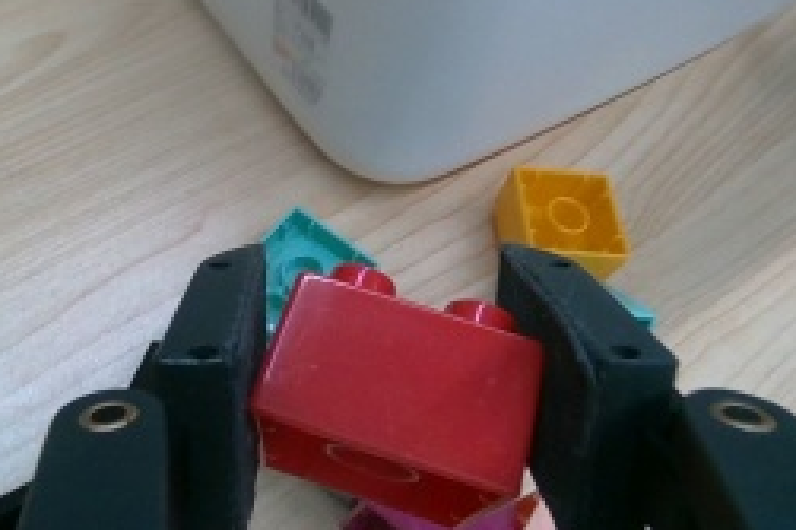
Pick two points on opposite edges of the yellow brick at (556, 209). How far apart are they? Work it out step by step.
Actual span ≈ 3.9 cm
Edges: (502, 190), (627, 235)
Span in pixels = √((627 - 502)² + (235 - 190)²) = 133 px
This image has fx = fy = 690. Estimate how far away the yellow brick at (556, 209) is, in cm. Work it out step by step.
Distance from the camera = focal length × actual span / span in pixels = 690 × 3.9 / 133 = 20.2 cm
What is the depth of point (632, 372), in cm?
7.3
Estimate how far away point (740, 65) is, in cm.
29.5
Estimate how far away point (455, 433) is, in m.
0.08
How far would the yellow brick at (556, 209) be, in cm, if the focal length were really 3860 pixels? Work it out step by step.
Distance from the camera = focal length × actual span / span in pixels = 3860 × 3.9 / 133 = 113.2 cm
